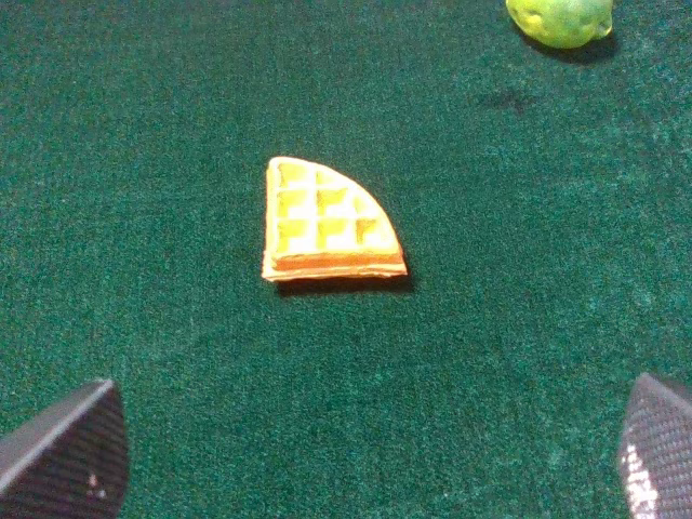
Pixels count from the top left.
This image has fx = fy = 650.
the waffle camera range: 15.6 in
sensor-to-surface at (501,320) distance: 15.7 in
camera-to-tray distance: not in this picture
